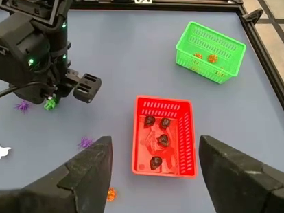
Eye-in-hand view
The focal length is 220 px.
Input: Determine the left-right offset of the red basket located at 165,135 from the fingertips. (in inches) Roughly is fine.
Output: right by 2 inches
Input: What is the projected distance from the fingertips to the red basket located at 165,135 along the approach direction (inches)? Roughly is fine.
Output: 12 inches
